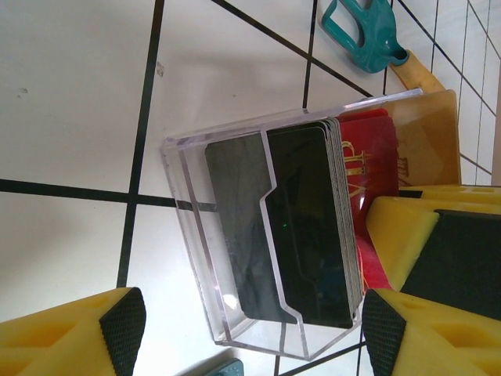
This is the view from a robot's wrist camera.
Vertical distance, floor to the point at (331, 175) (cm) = 5.7
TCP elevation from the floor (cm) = 5.8
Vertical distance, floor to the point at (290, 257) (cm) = 3.8
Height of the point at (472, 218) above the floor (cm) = 10.0
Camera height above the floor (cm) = 12.7
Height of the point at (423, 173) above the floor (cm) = 6.8
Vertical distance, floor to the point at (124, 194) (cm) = 0.0
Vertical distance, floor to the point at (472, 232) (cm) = 10.0
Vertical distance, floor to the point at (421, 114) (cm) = 6.8
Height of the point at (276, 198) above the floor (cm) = 3.5
